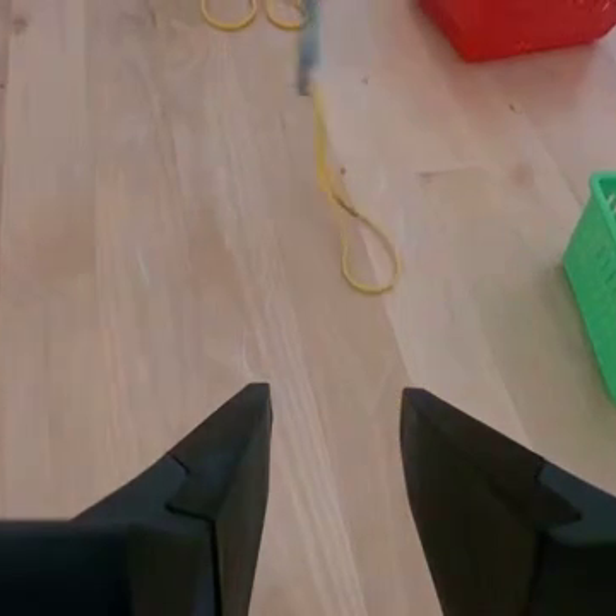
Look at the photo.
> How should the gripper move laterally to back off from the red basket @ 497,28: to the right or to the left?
Left
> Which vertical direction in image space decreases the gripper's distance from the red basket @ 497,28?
Up
